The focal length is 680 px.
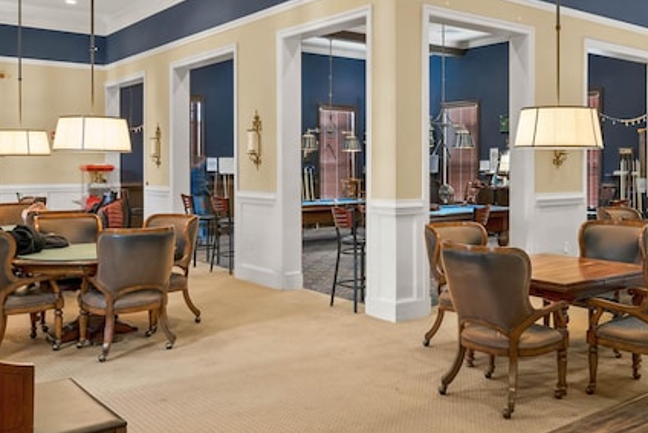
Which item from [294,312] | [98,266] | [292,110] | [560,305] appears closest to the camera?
[560,305]

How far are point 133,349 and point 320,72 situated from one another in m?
9.33

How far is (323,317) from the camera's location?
5.99 metres

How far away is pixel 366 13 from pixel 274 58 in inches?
61.3

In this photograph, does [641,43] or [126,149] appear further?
[641,43]

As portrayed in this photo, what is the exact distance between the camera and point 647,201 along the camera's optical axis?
8.20 meters

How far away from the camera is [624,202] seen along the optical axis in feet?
27.4

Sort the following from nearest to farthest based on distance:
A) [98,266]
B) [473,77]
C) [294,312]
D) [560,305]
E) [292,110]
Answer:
1. [560,305]
2. [98,266]
3. [294,312]
4. [292,110]
5. [473,77]

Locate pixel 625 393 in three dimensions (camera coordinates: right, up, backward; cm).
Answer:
(177, -104, -389)

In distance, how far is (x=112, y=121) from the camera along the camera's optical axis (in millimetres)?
5064

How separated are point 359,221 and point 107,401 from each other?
130 inches

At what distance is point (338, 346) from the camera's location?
16.6 ft

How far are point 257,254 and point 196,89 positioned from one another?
6.51m

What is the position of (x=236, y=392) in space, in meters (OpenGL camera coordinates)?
(-0.52, -1.05, -4.13)

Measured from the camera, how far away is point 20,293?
5247 mm

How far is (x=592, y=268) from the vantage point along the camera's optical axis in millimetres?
4249

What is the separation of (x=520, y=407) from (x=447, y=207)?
17.5ft

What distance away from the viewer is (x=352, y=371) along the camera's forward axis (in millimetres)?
4480

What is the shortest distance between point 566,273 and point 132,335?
3376 mm

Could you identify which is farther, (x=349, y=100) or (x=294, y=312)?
(x=349, y=100)

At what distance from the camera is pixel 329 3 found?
21.2ft

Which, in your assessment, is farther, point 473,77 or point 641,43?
point 473,77

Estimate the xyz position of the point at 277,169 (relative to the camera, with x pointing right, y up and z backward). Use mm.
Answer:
(-493, 510, -7341)
